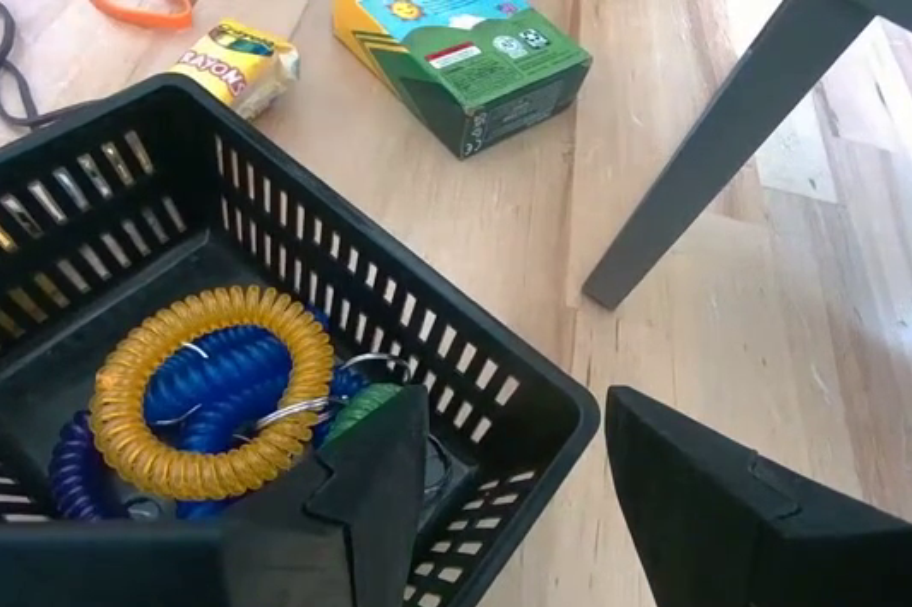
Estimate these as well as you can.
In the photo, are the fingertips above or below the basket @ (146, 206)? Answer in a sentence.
In the photo, the fingertips are below the basket @ (146, 206).
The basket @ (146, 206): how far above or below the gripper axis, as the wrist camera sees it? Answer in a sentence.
I'd say 1.0 in up.
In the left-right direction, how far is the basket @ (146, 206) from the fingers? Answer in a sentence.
It's 4.5 in left.
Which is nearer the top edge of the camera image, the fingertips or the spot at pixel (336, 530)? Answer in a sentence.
The fingertips are nearer the top of the camera image than the spot at pixel (336, 530).
